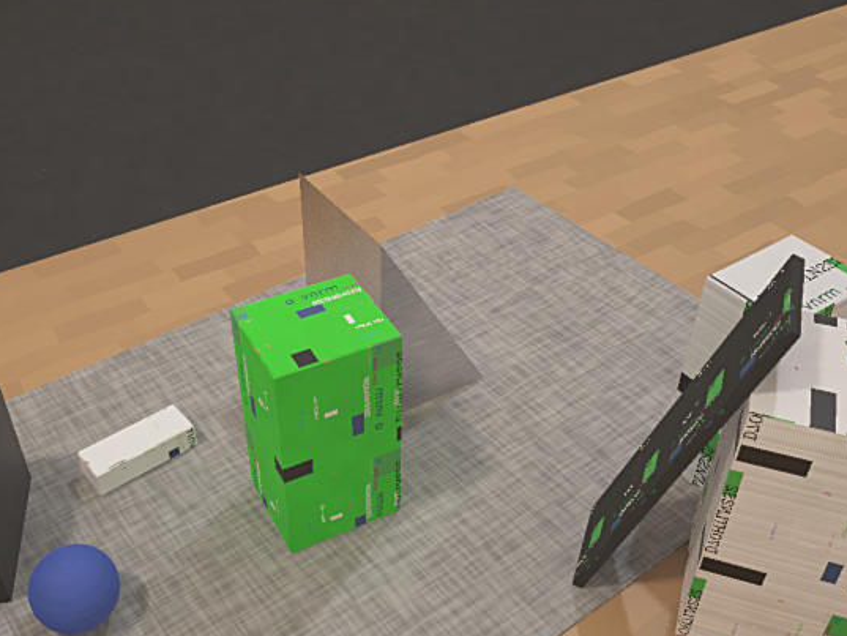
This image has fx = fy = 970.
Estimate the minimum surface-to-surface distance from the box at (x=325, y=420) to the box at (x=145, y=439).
43 mm
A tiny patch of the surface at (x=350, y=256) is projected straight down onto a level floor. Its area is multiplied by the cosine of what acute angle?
90 degrees
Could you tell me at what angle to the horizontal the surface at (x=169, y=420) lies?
0 degrees
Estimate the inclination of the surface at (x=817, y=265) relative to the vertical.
90 degrees
